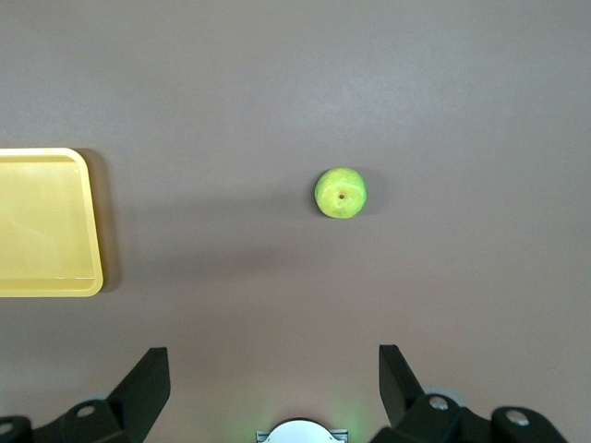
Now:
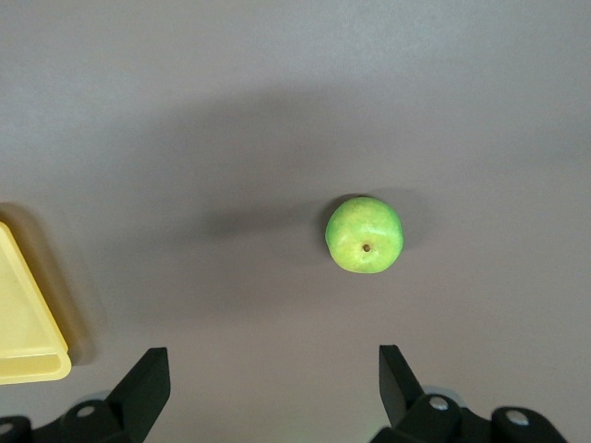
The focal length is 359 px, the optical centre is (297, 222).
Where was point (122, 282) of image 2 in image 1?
[158, 221]
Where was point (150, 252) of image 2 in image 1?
[186, 198]
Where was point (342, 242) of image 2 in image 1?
[326, 189]
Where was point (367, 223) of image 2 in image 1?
[344, 178]
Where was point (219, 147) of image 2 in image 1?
[250, 125]
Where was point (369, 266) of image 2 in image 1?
[343, 210]
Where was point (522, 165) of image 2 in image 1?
[447, 160]
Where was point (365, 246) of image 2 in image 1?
[340, 195]
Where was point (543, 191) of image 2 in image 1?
[461, 179]
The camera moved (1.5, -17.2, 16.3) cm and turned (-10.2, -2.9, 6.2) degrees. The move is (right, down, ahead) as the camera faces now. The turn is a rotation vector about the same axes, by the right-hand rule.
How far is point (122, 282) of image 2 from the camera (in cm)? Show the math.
Same point in image 1: (158, 221)
Lens distortion: small
Without the rotation = (158, 221) rotated by (10.2, 2.9, -6.2) degrees = (174, 171)
Shift in y = 171 − 282 = -111 px
Pixels from centre = 171 − 222 = -51 px
Depth = (focal length × move down − pixels from centre × move ahead) ÷ shift = (359 × (-17.2) − (-51) × 16.3) ÷ (-111) = (-6174.8 − (-831.3)) ÷ (-111) = -5343.5 ÷ (-111) = 48.1 cm
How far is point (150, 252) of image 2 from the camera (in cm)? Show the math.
Same point in image 1: (186, 198)
Lens distortion: small
Without the rotation = (186, 198) rotated by (10.2, 2.9, -6.2) degrees = (198, 145)
Shift in y = 145 − 252 = -107 px
Pixels from centre = 145 − 222 = -77 px
Depth = (focal length × move down − pixels from centre × move ahead) ÷ shift = (359 × (-17.2) − (-77) × 16.3) ÷ (-107) = (-6174.8 − (-1255.1)) ÷ (-107) = -4919.7 ÷ (-107) = 46.0 cm
